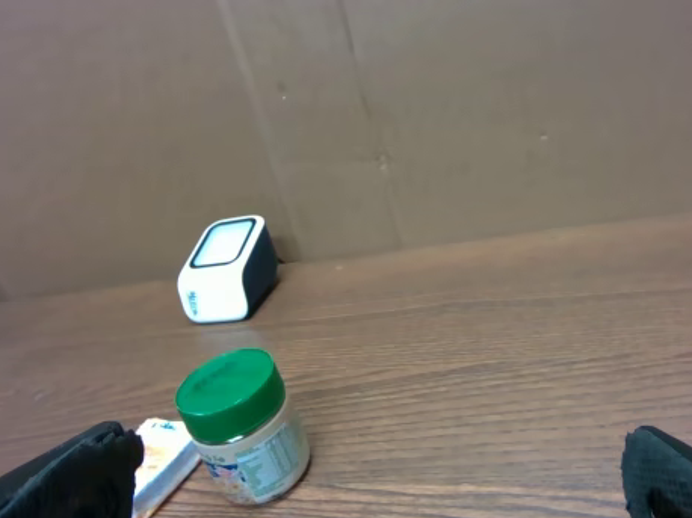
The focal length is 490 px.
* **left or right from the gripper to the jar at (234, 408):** Left.
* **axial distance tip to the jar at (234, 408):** 6.2 inches.
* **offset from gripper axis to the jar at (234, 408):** 3.7 inches to the left / 4.9 inches down.
